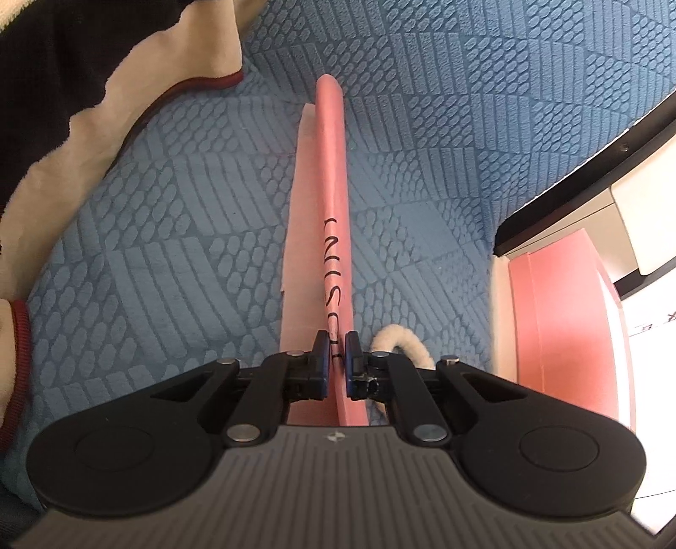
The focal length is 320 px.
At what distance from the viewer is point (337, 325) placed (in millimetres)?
155

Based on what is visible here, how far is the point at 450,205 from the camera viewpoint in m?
0.370

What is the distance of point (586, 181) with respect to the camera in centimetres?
30.8

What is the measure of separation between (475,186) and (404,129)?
11.4cm

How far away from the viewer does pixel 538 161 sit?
30.4 centimetres

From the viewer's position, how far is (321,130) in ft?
0.651

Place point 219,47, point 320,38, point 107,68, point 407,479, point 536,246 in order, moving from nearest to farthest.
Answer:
point 407,479 < point 107,68 < point 219,47 < point 320,38 < point 536,246

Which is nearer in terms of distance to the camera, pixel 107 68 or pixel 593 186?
pixel 107 68

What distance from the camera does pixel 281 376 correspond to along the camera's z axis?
0.279ft

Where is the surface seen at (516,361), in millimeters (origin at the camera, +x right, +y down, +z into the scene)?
(237, 126, 353)

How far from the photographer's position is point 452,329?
29.4cm

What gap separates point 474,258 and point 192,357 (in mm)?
328

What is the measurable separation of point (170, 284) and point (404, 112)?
278 millimetres

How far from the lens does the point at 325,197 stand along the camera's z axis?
0.182 m

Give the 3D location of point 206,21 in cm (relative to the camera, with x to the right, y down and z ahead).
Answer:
(-9.9, -18.8, 17.2)

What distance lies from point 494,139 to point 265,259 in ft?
0.917

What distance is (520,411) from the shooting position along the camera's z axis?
0.197 ft

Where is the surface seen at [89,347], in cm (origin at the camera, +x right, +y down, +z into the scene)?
(-13.5, 4.5, 13.0)

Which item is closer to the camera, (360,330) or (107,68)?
(107,68)

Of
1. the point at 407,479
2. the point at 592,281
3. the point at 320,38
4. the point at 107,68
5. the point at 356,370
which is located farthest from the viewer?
the point at 592,281

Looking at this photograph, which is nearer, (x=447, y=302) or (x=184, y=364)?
(x=184, y=364)

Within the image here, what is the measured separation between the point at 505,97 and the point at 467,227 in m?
0.175

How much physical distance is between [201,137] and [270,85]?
10.9 cm
